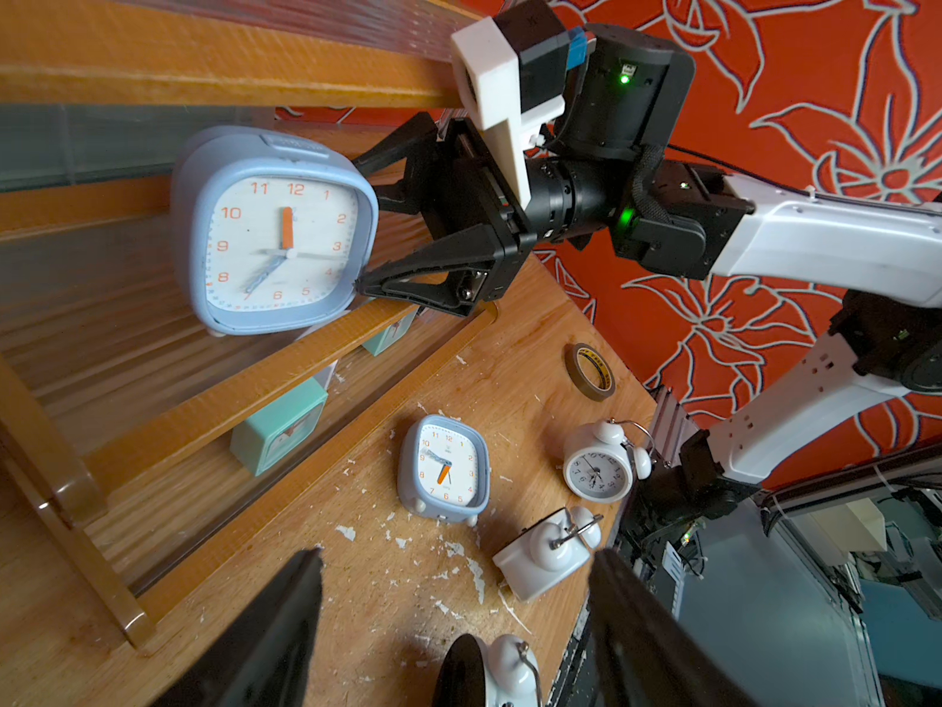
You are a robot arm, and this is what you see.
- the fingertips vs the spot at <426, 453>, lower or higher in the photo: lower
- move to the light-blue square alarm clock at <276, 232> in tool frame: 8.5cm left, 4.6cm up and 13.3cm forward
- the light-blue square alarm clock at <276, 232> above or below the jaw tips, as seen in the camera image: above
